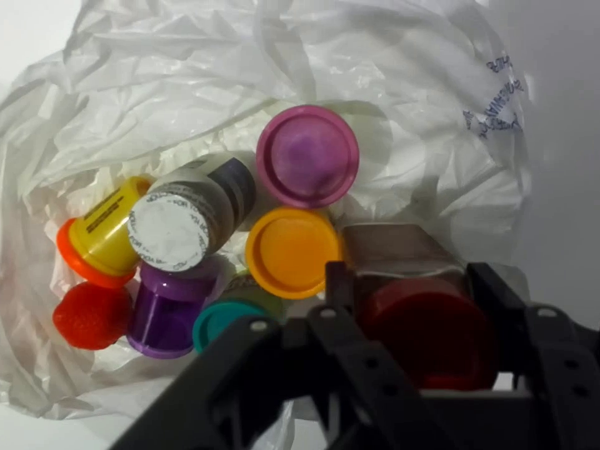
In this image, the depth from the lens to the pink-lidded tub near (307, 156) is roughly 0.226 m.
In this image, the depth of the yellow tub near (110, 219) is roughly 0.265 m.
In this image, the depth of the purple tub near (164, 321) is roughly 0.287 m.
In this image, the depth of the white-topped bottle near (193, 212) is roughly 0.208 m.
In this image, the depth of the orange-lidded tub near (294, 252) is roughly 0.244 m.
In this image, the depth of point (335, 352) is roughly 0.101 m.
